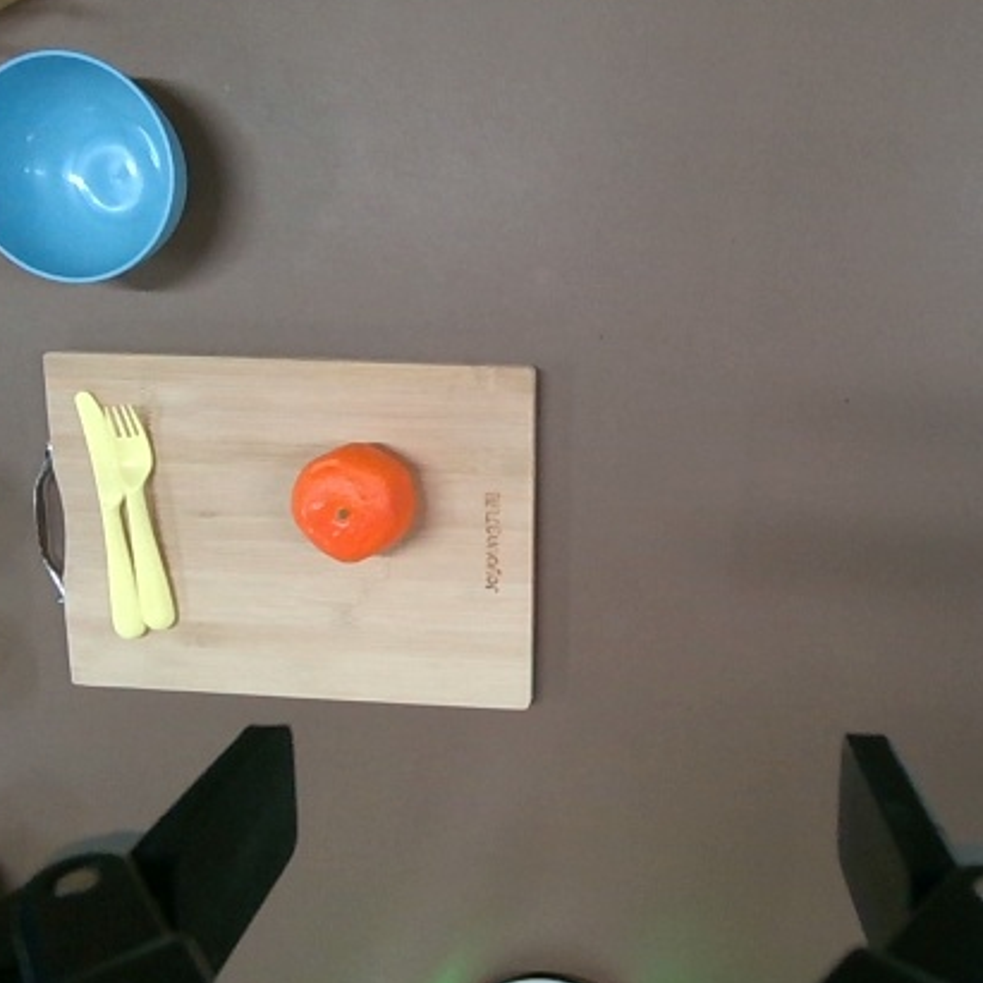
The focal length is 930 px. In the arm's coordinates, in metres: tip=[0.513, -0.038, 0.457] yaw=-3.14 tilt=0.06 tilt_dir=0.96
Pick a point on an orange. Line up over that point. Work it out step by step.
Orange: pixel (357, 493)
Going straight down, the gripper lands at: (637, 430)
Gap right in the image ~ -0.169 m
Gap up in the image ~ -0.028 m
Image right, in the arm's axes = (cos(yaw), sin(yaw)) = (cos(-3.14), sin(-3.14)) = (-1.000, -0.002)
Image up, in the arm's axes = (-sin(yaw), cos(yaw)) = (0.002, -1.000)
Move = gap right * image right + gap up * image up = -0.169 * (-1.000, -0.002) + (-0.028) * (0.002, -1.000) = (0.169, 0.028) m
New position = tip + move = (0.513, -0.038) + (0.169, 0.028) = (0.682, -0.010) m
Distance to move = sqrt(0.169**2 + 0.028**2) = 0.171 m
Already lined up (within 0.02 m)? 0.171 >= 0.02, so no
